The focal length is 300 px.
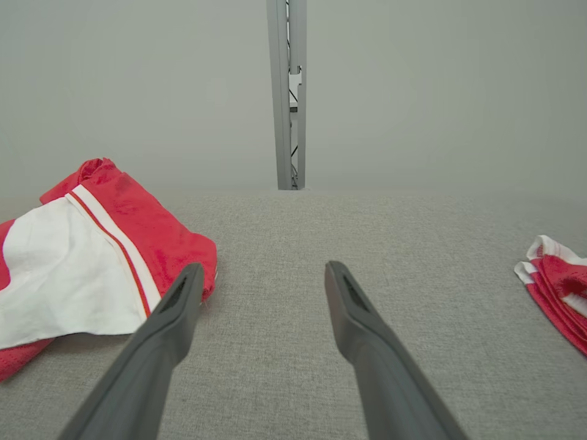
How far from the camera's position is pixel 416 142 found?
2.262 ft

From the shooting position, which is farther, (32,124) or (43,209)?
(32,124)

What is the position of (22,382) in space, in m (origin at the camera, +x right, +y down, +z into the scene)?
(-0.177, 0.107, 0.169)

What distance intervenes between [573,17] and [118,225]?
78.9 cm

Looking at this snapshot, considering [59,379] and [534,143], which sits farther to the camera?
[534,143]

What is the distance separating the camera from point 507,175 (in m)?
0.709

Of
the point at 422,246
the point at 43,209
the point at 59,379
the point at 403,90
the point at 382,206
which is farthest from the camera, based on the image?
the point at 403,90

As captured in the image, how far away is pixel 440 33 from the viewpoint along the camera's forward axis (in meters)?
0.596

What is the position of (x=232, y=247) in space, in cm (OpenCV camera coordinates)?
(-6.2, 2.7, 29.9)

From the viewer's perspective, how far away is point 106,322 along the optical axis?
0.620 ft

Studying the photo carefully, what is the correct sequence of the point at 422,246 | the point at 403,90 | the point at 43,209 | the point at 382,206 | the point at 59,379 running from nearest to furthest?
1. the point at 59,379
2. the point at 43,209
3. the point at 422,246
4. the point at 382,206
5. the point at 403,90

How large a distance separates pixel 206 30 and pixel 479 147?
1.977 feet

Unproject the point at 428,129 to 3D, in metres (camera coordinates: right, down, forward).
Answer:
(0.276, -0.185, 0.676)

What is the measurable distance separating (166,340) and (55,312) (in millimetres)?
166

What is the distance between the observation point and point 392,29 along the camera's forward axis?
59.6cm

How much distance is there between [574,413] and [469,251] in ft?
0.487

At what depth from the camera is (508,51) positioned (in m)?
0.601

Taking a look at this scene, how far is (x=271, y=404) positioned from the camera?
166mm

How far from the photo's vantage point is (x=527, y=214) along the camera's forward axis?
0.376m

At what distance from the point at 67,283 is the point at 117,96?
611mm

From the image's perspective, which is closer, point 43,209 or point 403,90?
point 43,209

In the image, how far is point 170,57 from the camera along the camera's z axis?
61.9 centimetres

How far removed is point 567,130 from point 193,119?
76.7 cm
